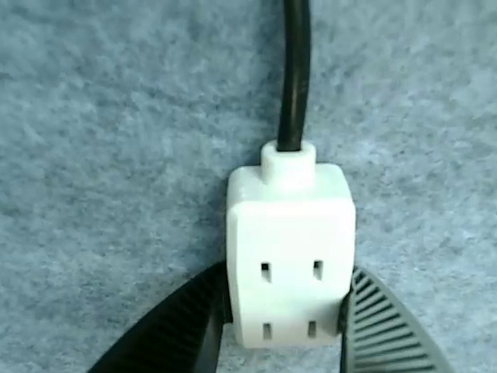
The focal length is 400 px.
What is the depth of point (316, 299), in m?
0.111
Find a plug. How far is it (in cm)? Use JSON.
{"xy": [291, 212], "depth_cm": 9.6}
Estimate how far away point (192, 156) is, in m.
0.111
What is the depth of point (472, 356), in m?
0.168
